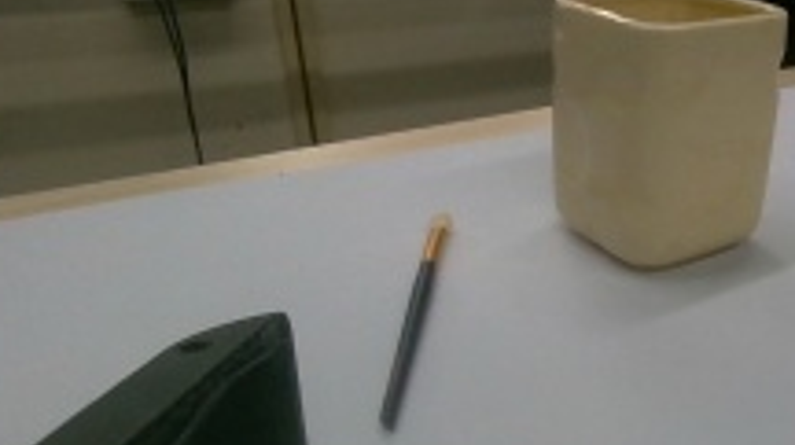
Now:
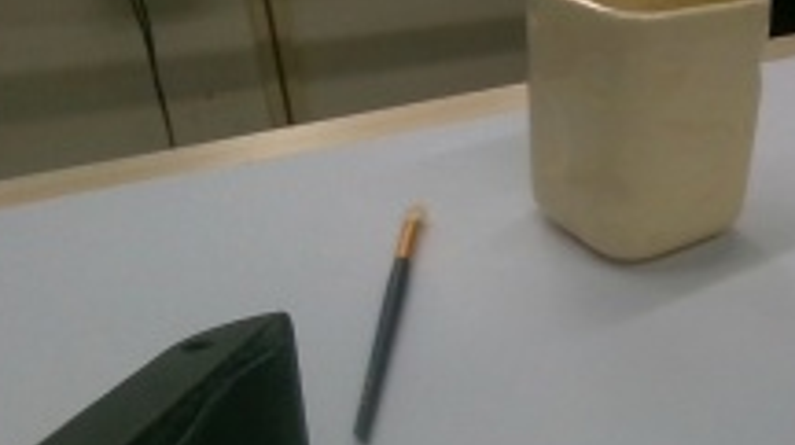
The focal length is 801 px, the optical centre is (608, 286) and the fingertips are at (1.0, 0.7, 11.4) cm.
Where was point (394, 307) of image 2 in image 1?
[419, 309]
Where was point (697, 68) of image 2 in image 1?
[717, 78]
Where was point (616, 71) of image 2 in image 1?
[638, 80]
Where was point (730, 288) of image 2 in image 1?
[748, 294]
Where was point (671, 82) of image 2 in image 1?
[691, 91]
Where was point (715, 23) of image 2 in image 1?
[734, 36]
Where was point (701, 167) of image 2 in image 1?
[720, 175]
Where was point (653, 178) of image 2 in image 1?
[672, 185]
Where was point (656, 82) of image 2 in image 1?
[678, 91]
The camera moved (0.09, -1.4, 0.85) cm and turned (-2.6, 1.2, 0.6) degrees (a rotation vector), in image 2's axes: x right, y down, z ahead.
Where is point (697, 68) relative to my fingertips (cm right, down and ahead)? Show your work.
In image 1: (717, 78)
Lens distortion: small
Corrected for the turn = (717, 78) rotated by (2.6, -1.2, -0.6) degrees = (699, 38)
Shift in y = 38 - 68 = -30 px
Pixels from centre = 38 - 286 = -248 px
Depth = (focal length × move down - pixels from centre × move ahead) / shift = (801 × (-1.4) - (-248) × 0.85) / (-30) = (-1121.4 - (-210.8)) / (-30) = -910.6 / (-30) = 30.4 cm
Right of the camera = (x - centre x) × depth / focal length = (697 - 608) × 30.4 / 801 = 3.4 cm
Down from the camera = (y - centre y) × depth / focal length = (68 - 286) × 30.4 / 801 = -8.3 cm
From the fingertips = (right, down, depth) - fingertips = (3.4, -8.3, 30.4) - (1.0, 0.7, 11.4) = (2.4, -9.0, 19.0) cm
Would the fingertips close on that exact spot? no
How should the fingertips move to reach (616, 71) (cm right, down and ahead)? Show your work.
In image 1: (638, 80)
Lens distortion: small
Corrected for the turn = (638, 80) rotated by (2.6, -1.2, -0.6) degrees = (619, 41)
Shift in y = 41 - 71 = -30 px
Pixels from centre = 41 - 286 = -245 px
Depth = (focal length × move down - pixels from centre × move ahead) / shift = (801 × (-1.4) - (-245) × 0.85) / (-30) = (-1121.4 - (-208.25)) / (-30) = -913.15 / (-30) = 30.4 cm
Right of the camera = (x - centre x) × depth / focal length = (616 - 608) × 30.4 / 801 = 0.3 cm
Down from the camera = (y - centre y) × depth / focal length = (71 - 286) × 30.4 / 801 = -8.2 cm
From the fingertips = (right, down, depth) - fingertips = (0.3, -8.2, 30.4) - (1.0, 0.7, 11.4) = (-0.7, -8.9, 19.0) cm
Would the fingertips close on that exact spot? no
